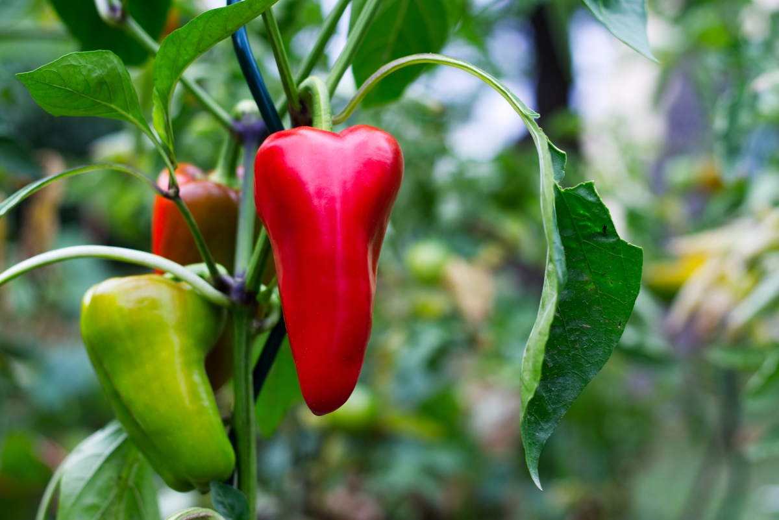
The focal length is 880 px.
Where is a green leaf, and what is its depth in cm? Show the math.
Position in the image: (578, 315)
Edges: (536, 483), (606, 208)
Apparent size = √((606 - 536)² + (483 - 208)²) = 284 px
Actual size ≈ 10.0 cm
Depth = focal length × actual size / apparent size = 880 × 10.0 / 284 = 31.0 cm
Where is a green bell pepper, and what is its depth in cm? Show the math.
Position in the image: (160, 372)
Edges: (124, 278), (204, 491)
Apparent size = √((204 - 124)² + (491 - 278)²) = 228 px
Actual size ≈ 8.8 cm
Depth = focal length × actual size / apparent size = 880 × 8.8 / 228 = 34.0 cm
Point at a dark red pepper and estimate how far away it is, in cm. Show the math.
Position in the image: (327, 245)
Edges: (327, 132), (327, 413)
Apparent size = 413 - 132 = 281 px
Actual size ≈ 9.8 cm
Depth = focal length × actual size / apparent size = 880 × 9.8 / 281 = 30.7 cm
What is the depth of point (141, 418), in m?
0.34
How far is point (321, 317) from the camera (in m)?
0.31
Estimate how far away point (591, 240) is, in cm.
31.9
